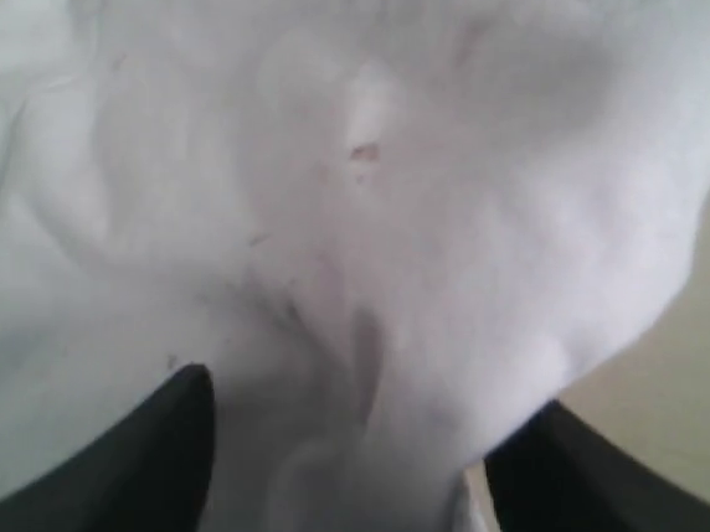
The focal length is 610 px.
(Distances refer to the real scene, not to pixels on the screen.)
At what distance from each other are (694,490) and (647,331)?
1.23 inches

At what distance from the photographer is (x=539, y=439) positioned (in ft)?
0.305

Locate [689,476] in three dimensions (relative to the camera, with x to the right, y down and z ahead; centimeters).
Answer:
(6.5, 4.1, 12.2)

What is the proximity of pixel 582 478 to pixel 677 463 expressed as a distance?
56 mm

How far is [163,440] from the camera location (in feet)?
0.293

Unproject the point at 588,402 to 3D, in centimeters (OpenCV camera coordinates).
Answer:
(5.0, 2.9, 13.2)

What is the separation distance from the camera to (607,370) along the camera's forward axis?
0.132 metres

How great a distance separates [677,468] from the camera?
0.405 ft

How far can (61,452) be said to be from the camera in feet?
0.493

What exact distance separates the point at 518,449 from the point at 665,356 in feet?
0.158

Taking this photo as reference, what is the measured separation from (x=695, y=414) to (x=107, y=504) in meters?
0.110

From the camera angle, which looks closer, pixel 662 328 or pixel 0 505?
pixel 0 505

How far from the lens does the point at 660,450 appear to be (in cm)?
12.5

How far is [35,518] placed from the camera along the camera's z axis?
0.068 meters

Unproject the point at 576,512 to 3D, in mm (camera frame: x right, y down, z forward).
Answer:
(28, 32, 80)

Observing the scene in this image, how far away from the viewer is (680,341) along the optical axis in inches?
5.05

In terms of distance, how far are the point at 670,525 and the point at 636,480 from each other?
0.011 m

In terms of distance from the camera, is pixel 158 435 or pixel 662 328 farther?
pixel 662 328

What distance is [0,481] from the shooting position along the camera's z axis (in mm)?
151
